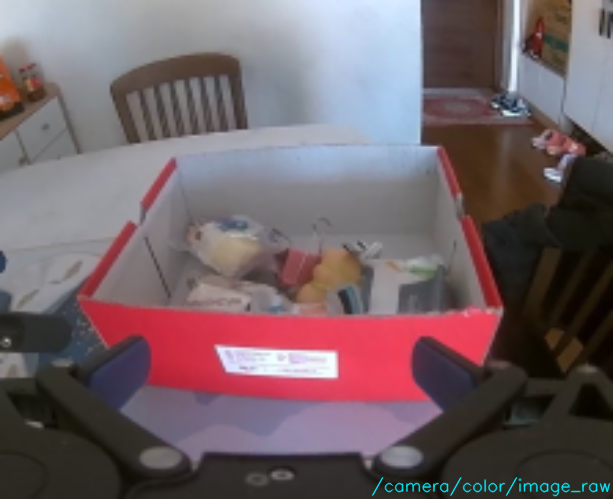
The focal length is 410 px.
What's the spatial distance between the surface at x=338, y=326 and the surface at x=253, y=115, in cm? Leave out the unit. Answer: 126
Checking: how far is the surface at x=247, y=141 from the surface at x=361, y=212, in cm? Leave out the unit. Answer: 33
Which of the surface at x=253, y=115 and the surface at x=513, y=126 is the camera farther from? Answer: surface at x=513, y=126
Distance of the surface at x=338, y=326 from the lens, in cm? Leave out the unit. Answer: 23
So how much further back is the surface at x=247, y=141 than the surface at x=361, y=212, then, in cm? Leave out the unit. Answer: 24
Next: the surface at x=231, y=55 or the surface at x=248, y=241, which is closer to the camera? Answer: surface at x=248, y=241
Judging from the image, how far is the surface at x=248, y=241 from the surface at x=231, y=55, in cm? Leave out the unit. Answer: 102
